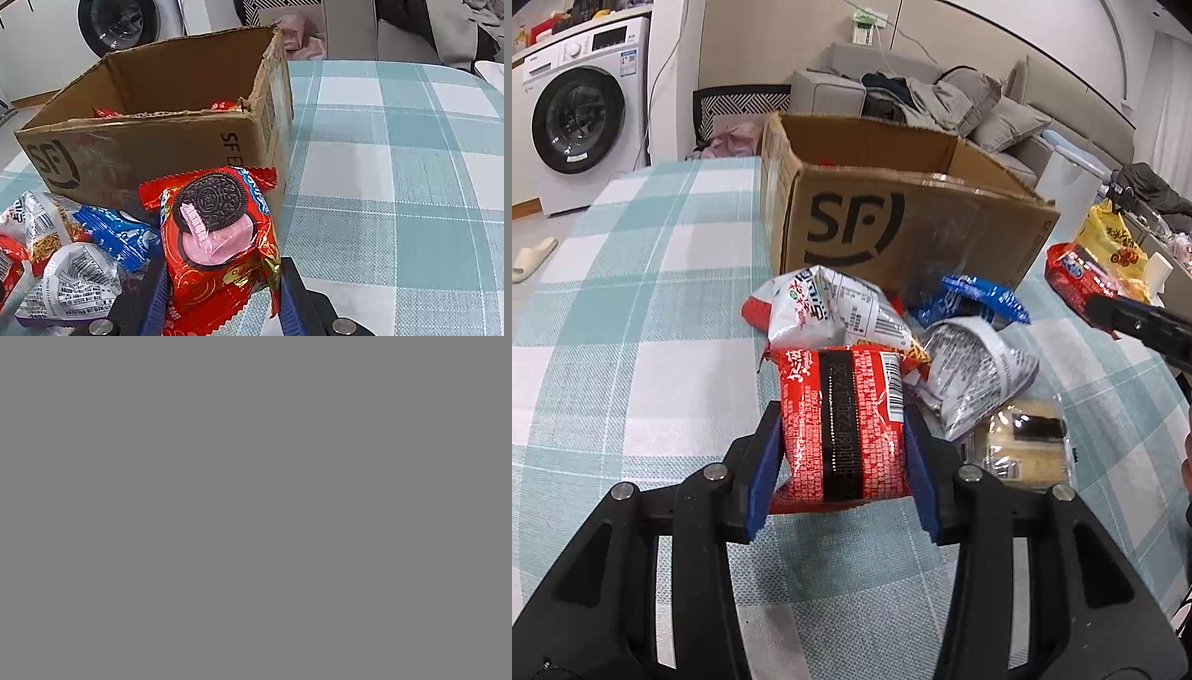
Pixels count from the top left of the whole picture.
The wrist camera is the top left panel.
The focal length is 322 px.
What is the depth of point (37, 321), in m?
0.168
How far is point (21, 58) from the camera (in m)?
1.882
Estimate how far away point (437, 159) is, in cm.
24.1
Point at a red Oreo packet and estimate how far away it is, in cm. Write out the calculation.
Location: (219, 245)
Endpoints: (167, 262), (276, 244)
Apparent size = sqrt((276 - 167)**2 + (262 - 244)**2) = 110 px
True size ~ 3.9 cm
Distance = focal length * true size / apparent size = 322 * 3.9 / 110 = 11.4 cm
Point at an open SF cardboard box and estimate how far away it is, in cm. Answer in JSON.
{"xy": [164, 135], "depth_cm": 17.1}
